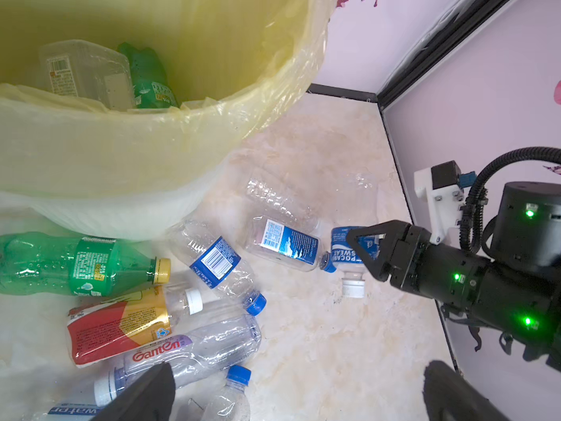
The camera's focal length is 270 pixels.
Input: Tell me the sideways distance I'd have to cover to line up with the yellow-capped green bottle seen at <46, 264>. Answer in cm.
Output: 25.0 to the left
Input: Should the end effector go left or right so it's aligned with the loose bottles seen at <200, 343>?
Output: left
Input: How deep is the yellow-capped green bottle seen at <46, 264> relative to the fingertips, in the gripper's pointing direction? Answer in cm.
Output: 16.6
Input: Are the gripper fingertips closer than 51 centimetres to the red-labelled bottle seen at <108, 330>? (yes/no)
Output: yes
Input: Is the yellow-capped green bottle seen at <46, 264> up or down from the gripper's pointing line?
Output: down
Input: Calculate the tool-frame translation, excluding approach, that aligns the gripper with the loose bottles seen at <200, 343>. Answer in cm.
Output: 11.3 to the left / 17.2 down
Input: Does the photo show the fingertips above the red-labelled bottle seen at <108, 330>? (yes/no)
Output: no
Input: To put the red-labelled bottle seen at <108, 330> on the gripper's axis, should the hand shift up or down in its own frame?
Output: down
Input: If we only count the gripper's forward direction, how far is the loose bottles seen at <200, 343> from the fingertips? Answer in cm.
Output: 16.8
